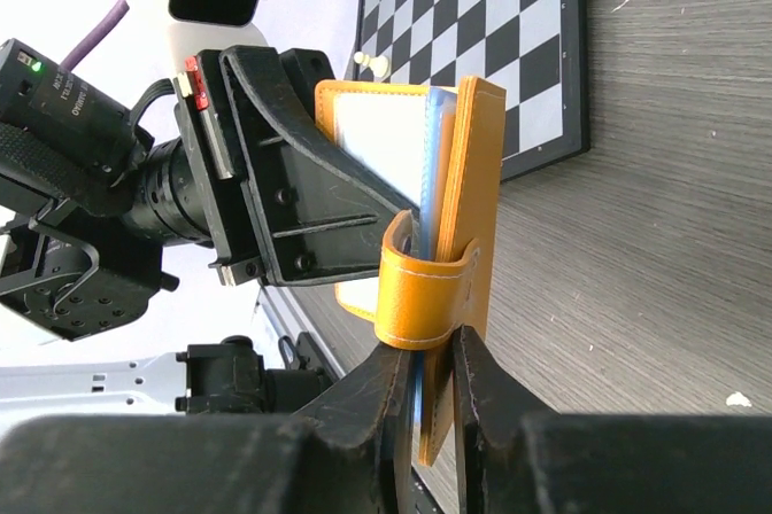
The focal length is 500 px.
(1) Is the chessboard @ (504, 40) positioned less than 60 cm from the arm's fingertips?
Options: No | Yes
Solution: Yes
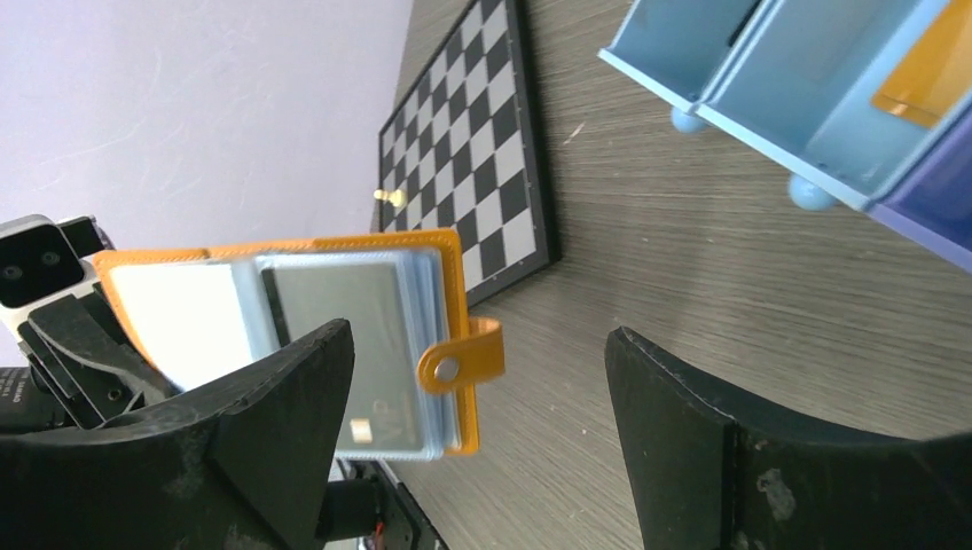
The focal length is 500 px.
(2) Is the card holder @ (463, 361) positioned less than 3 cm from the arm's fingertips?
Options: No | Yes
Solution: No
